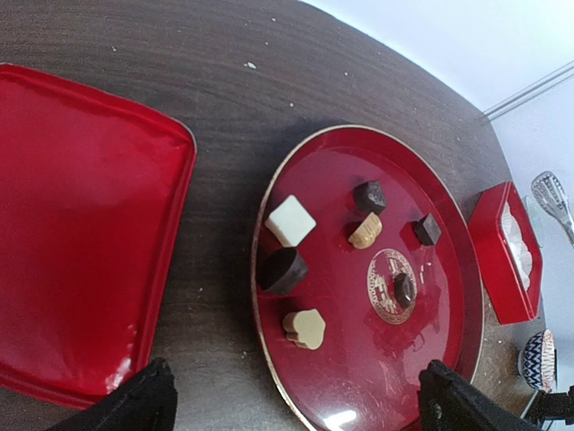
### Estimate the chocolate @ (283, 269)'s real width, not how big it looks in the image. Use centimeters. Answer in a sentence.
From the image, the width of the chocolate @ (283, 269) is estimated at 3.1 centimeters.

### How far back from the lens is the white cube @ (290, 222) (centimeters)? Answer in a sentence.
The depth of the white cube @ (290, 222) is 20.2 centimeters.

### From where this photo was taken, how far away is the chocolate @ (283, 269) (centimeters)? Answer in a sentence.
Relative to the camera, the chocolate @ (283, 269) sits at a depth of 18.0 centimeters.

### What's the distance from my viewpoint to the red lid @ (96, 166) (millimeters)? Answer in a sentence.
The red lid @ (96, 166) sits 158 millimeters from the camera.

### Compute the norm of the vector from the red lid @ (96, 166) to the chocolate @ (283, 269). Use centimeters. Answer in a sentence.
distance from the red lid @ (96, 166) to the chocolate @ (283, 269) is roughly 13.4 centimeters

